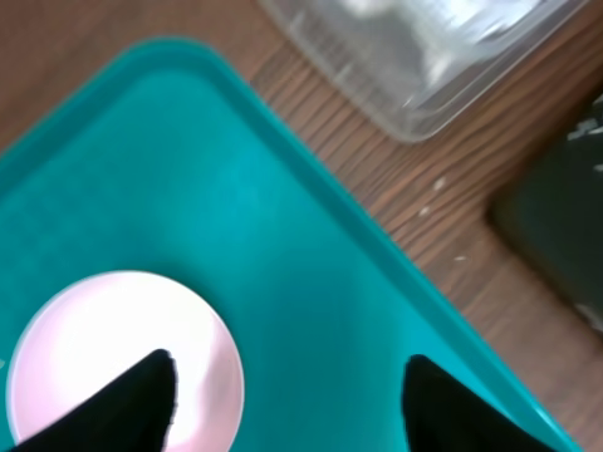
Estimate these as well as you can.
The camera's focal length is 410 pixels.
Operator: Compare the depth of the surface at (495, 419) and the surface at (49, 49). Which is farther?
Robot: the surface at (49, 49)
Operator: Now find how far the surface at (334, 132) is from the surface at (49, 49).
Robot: 20.1cm
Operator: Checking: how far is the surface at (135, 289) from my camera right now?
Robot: 24.8cm
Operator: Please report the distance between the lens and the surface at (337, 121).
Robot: 26.9cm
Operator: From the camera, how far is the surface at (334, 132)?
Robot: 26.9cm
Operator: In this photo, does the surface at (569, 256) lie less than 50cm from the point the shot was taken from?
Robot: yes
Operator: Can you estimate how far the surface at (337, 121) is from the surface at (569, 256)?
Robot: 16.3cm
